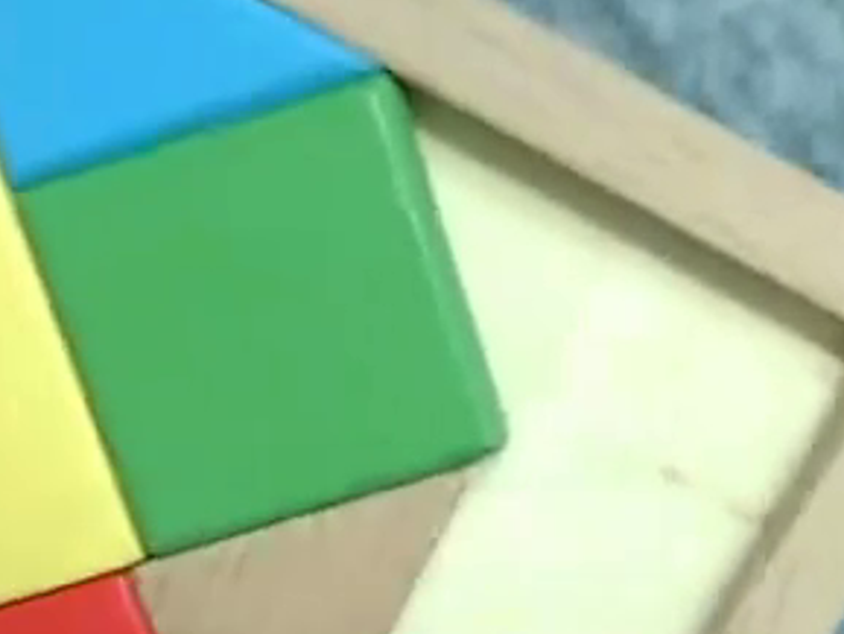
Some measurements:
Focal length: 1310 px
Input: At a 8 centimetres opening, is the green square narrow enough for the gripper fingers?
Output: yes
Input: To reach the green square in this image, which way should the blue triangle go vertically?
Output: down
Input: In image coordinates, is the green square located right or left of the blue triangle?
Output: right
